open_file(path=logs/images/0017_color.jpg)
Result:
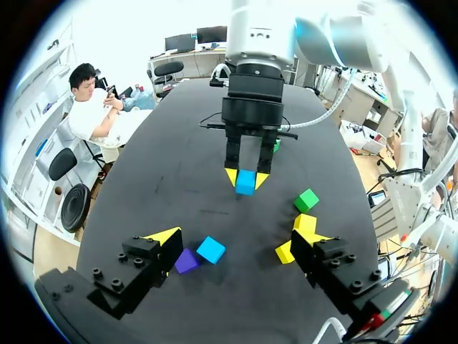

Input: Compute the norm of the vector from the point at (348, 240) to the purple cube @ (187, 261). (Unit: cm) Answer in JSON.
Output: {"answer_cm": 29.8}
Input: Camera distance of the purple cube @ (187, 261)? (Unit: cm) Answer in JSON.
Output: {"answer_cm": 18.0}
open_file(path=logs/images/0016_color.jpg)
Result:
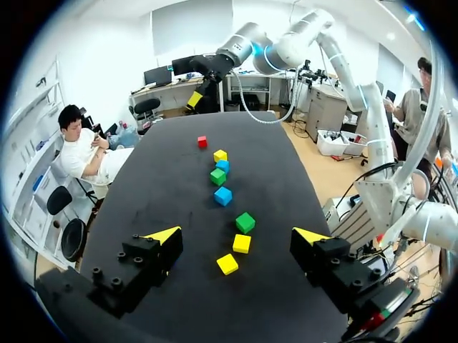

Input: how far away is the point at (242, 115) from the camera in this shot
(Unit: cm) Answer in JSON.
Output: {"answer_cm": 73.3}
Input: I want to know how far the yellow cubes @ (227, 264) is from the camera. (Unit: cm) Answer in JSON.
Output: {"answer_cm": 23.9}
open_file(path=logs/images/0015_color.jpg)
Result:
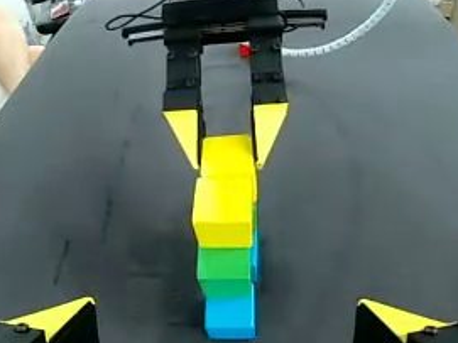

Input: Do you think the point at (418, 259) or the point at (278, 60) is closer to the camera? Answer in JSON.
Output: {"answer": "point at (278, 60)"}
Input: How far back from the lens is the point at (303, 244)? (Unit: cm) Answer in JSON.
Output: {"answer_cm": 26.8}
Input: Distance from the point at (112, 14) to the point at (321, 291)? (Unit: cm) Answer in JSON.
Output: {"answer_cm": 56.6}
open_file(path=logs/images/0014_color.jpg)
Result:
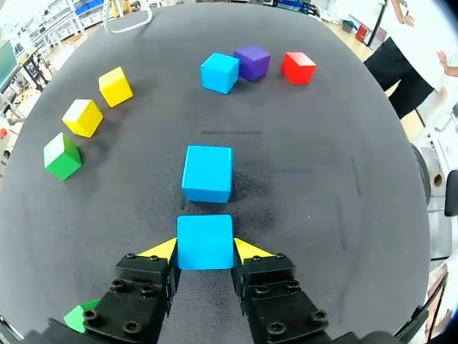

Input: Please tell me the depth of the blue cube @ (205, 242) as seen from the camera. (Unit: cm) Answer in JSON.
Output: {"answer_cm": 9.3}
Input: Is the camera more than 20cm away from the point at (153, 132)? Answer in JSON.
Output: {"answer": false}
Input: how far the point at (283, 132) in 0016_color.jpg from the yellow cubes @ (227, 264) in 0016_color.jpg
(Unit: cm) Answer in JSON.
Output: {"answer_cm": 55.2}
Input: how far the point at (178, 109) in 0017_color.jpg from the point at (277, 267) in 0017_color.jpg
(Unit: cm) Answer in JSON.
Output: {"answer_cm": 53.3}
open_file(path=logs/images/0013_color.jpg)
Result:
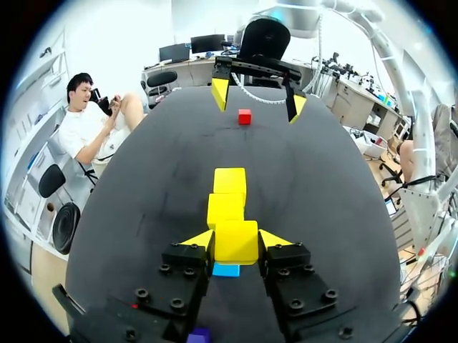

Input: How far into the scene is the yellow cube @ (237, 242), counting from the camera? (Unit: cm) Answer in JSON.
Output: {"answer_cm": 10.1}
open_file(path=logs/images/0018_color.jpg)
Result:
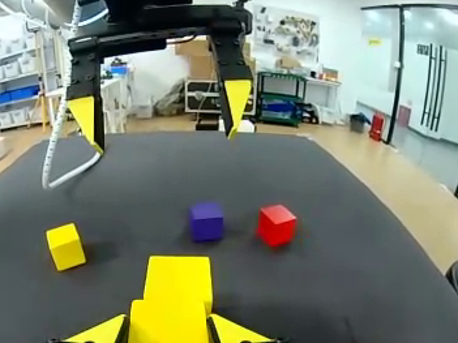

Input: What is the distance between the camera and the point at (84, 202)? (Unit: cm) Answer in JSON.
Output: {"answer_cm": 32.7}
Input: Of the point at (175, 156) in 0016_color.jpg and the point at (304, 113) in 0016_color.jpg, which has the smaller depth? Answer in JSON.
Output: {"answer": "point at (175, 156) in 0016_color.jpg"}
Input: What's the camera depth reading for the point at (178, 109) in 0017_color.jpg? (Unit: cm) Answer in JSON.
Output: {"answer_cm": 46.4}
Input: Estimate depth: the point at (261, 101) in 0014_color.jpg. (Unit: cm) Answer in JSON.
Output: {"answer_cm": 17.8}
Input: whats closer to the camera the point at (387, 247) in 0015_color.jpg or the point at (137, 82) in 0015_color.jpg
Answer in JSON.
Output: {"answer": "point at (387, 247) in 0015_color.jpg"}
